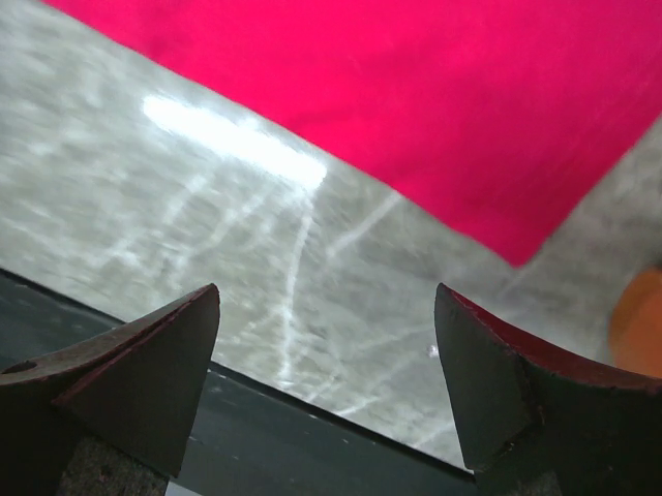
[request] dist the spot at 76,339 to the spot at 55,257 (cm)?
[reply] 6.0
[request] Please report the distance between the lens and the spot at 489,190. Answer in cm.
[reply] 19.7
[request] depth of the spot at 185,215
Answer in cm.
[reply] 23.3
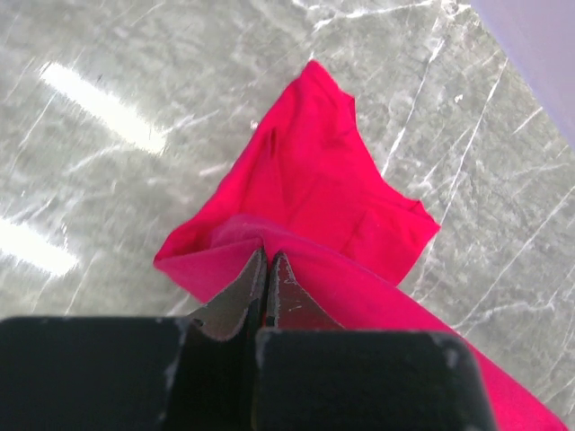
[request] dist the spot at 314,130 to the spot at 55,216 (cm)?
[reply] 23.3
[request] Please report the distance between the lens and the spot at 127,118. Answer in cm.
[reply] 28.2
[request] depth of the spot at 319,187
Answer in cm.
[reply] 35.3
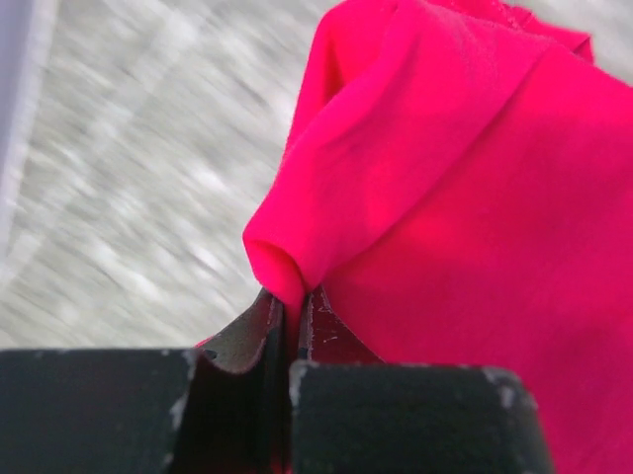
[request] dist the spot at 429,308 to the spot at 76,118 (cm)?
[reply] 21.8
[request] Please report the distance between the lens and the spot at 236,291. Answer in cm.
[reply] 20.5
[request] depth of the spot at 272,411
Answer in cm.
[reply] 6.6
